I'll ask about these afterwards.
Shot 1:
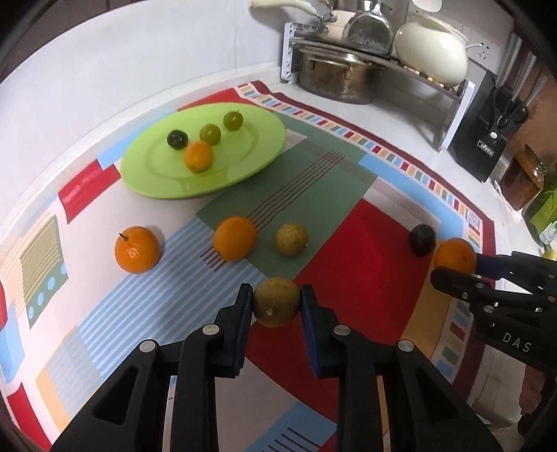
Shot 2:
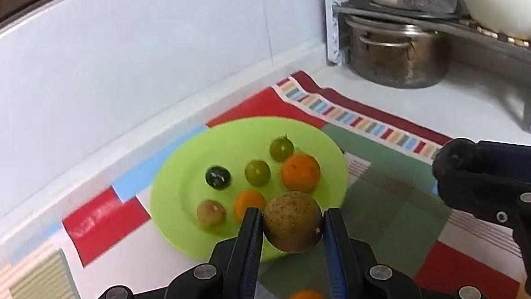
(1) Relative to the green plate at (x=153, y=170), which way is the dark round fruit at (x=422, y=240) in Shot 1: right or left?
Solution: Right.
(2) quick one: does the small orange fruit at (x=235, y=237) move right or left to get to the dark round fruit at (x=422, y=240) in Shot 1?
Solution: Right.
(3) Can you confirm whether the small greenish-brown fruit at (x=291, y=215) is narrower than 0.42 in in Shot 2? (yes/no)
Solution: No.
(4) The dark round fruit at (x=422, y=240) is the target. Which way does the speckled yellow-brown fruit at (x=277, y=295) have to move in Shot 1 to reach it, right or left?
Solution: Right.
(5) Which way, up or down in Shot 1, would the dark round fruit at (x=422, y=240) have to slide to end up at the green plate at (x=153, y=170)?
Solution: Up.
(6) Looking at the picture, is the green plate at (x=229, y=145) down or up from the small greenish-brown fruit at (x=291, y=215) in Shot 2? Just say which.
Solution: Up.
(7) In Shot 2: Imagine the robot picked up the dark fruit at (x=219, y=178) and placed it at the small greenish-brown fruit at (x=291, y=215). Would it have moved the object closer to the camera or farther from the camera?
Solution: Closer.
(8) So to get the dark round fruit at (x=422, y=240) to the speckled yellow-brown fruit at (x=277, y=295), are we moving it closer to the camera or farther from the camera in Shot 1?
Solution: Closer.
